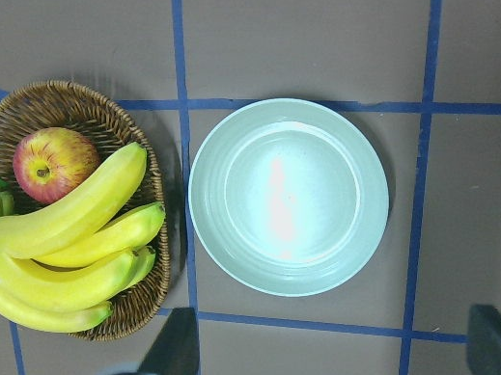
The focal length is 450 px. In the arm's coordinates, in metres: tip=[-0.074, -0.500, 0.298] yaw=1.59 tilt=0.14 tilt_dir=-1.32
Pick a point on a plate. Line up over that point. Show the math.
Plate: pixel (288, 188)
Going straight down, the gripper lands at: (358, 176)
Error right in the picture ≈ -0.070 m
Error up in the picture ≈ -0.015 m
Picture right, in the arm's axes = (cos(yaw), sin(yaw)) = (cos(1.59), sin(1.59)) = (-0.019, 1.000)
Picture up, in the arm's axes = (-sin(yaw), cos(yaw)) = (-1.000, -0.019)
Move = error right * picture right + error up * picture up = -0.070 * (-0.019, 1.000) + (-0.015) * (-1.000, -0.019) = (0.016, -0.070) m
Goal = tip + move = (-0.074, -0.500) + (0.016, -0.070) = (-0.058, -0.570) m
Distance to move = sqrt(0.016^2 + (-0.070)^2) = 0.072 m
Lined up before moving (within 0.02 m)? 0.072 >= 0.02, so no
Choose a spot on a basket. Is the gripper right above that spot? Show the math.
Basket: pixel (52, 103)
Going straight down, the gripper lands at: (358, 176)
Error right in the picture ≈ -0.306 m
Error up in the picture ≈ 0.073 m
Picture right, in the arm's axes = (cos(yaw), sin(yaw)) = (cos(1.59), sin(1.59)) = (-0.019, 1.000)
Picture up, in the arm's axes = (-sin(yaw), cos(yaw)) = (-1.000, -0.019)
Move = error right * picture right + error up * picture up = -0.306 * (-0.019, 1.000) + 0.073 * (-1.000, -0.019) = (-0.067, -0.307) m
Goal = tip + move = (-0.074, -0.500) + (-0.067, -0.307) = (-0.141, -0.807) m
Distance to move = sqrt((-0.067)^2 + (-0.307)^2) = 0.314 m
Lined up (within 0.02 m)? 0.314 >= 0.02, so no
